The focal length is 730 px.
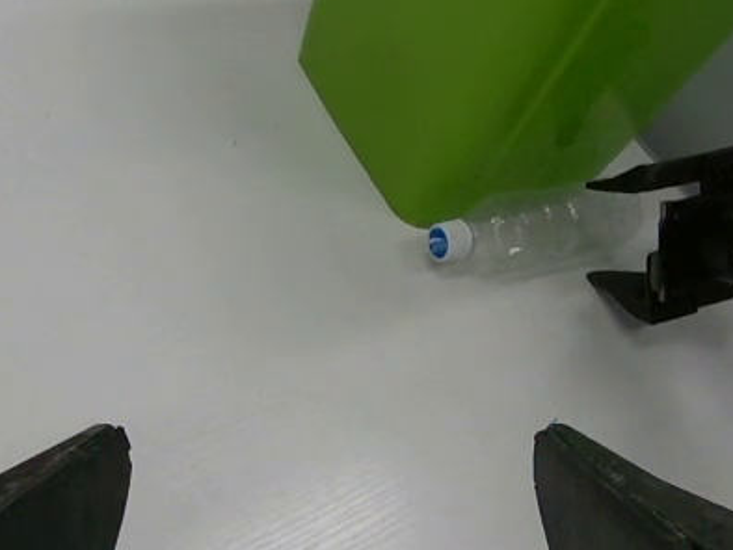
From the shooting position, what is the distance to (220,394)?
1.510 ft

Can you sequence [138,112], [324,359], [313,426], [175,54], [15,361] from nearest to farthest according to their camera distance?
[15,361]
[313,426]
[324,359]
[138,112]
[175,54]

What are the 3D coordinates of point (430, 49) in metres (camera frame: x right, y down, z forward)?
(0.045, -0.158, 0.531)

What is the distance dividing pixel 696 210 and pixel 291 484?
355mm

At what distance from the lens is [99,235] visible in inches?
19.75

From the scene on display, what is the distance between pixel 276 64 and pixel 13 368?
1.231ft

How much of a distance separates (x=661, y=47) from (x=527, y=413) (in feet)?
0.911

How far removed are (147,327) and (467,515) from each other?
244 mm

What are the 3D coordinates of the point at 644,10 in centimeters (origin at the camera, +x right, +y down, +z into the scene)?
(17.5, -16.6, 47.8)

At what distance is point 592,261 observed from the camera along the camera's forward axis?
0.673 metres

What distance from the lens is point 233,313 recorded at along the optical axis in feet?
1.645

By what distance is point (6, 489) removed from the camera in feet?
0.328

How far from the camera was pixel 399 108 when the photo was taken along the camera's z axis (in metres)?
0.579

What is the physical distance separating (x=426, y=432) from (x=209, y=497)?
159 millimetres

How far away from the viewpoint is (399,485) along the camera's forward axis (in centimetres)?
46.5

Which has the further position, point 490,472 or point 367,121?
point 367,121

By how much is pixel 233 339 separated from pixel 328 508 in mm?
130

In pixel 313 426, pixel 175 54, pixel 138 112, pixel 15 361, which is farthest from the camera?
pixel 175 54

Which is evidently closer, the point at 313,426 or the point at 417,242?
the point at 313,426

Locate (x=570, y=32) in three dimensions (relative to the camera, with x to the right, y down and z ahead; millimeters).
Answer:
(125, -148, 465)

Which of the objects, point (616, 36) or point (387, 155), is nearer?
point (616, 36)

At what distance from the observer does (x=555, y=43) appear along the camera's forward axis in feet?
1.539

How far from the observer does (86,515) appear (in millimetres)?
121
